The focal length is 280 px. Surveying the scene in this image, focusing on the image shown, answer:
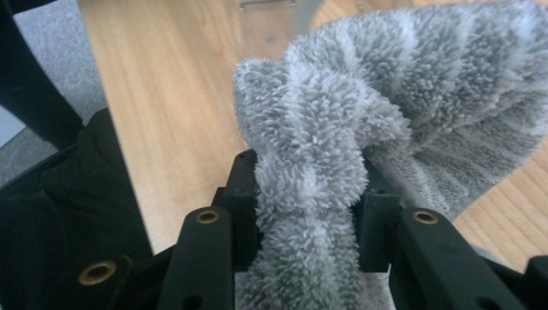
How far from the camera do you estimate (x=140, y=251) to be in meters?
0.263

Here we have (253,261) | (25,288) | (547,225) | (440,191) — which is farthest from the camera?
(25,288)

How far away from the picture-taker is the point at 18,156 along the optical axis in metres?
0.946

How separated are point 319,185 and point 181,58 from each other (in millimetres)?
199

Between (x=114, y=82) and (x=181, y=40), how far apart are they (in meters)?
0.065

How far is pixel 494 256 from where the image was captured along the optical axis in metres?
0.152

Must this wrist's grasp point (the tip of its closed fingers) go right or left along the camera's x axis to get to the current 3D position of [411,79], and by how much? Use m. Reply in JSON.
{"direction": "right", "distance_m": 0.033}

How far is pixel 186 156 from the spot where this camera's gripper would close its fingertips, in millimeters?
107

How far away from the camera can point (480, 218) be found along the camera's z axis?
6.31 inches

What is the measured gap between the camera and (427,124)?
0.092 m

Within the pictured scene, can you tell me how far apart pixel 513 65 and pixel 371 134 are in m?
0.042

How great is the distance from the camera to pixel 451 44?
0.081 m

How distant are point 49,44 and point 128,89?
4.281 feet

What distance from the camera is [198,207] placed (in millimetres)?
179

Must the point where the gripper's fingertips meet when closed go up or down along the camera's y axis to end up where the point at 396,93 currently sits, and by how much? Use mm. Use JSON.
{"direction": "up", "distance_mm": 26}

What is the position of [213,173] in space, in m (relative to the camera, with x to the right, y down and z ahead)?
(-0.040, 0.013, 0.187)

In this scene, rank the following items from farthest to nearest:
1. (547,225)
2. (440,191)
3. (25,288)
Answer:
1. (25,288)
2. (547,225)
3. (440,191)

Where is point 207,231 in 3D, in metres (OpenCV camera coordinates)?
(-0.015, 0.018, 0.066)

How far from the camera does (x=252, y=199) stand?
76 millimetres

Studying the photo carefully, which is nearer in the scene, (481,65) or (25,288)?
(481,65)

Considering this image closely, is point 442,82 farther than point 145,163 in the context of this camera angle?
No

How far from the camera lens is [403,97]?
8.9cm

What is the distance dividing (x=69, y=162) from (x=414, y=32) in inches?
14.14

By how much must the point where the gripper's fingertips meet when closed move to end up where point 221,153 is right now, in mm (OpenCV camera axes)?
(-44, -8, 81)

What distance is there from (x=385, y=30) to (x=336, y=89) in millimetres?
26

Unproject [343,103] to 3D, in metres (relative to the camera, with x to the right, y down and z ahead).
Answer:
(0.020, -0.014, 0.079)

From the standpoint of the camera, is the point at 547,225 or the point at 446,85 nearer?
the point at 446,85
